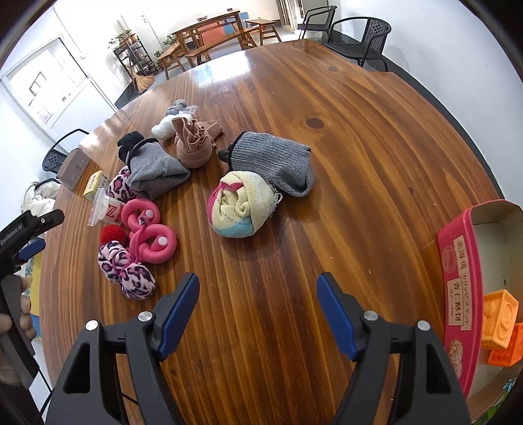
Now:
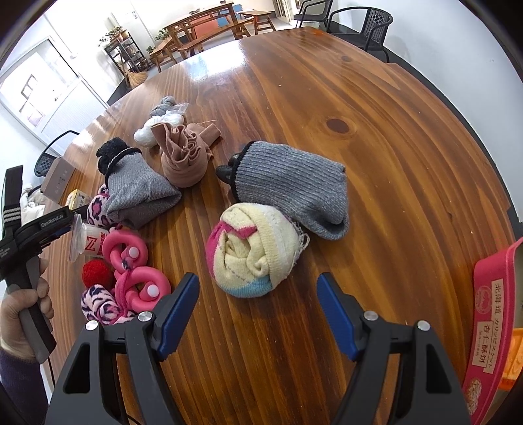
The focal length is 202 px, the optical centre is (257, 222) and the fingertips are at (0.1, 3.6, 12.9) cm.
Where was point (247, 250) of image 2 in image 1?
[236, 199]
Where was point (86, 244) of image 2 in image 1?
[107, 211]
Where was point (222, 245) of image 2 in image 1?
[219, 198]
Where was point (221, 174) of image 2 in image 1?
[221, 155]
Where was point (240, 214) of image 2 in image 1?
[232, 176]
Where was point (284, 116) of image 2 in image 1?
[273, 117]
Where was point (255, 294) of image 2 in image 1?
[240, 234]
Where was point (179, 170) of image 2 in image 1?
[190, 152]
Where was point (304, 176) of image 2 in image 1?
[278, 152]
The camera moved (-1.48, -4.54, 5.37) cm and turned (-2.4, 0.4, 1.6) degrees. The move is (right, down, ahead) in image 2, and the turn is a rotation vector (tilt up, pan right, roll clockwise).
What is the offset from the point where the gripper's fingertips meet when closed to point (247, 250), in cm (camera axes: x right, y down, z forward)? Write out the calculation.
Same point in image 1: (236, 199)
Lens distortion: small
With the camera's turn undone = (236, 199) rotated by (2.4, -0.4, -1.6) degrees = (234, 191)
Parallax in y = 191 − 250 = -59 px
Pixels from centre = 191 − 222 = -31 px
Depth = (focal length × move down − pixels from centre × move ahead) / parallax = (202 × (-4.54) − (-31) × 5.37) / (-59) = (-917.08 − (-166.47)) / (-59) = -750.61 / (-59) = 12.7 cm
Right of the camera = (x − centre x) × depth / focal length = (247 − 257) × 12.7 / 202 = -0.6 cm
Down from the camera = (y − centre y) × depth / focal length = (250 − 222) × 12.7 / 202 = 1.8 cm
Offset = (right, down, depth) − fingertips = (-0.6, 1.8, 12.7) − (0.1, 3.6, 12.9) = (-0.7, -1.8, -0.2) cm
Between the fingers? no
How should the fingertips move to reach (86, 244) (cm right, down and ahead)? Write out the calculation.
Same point in image 1: (107, 211)
Lens distortion: too large to triangulate
Depth ≈ 17.1 cm
Right of the camera ≈ -20.0 cm
Down from the camera ≈ 2.5 cm
Offset = (right, down, depth) − fingertips = (-20.0, 2.5, 17.1) − (0.1, 3.6, 12.9) = (-20.1, -1.1, 4.2) cm
Between the fingers? no
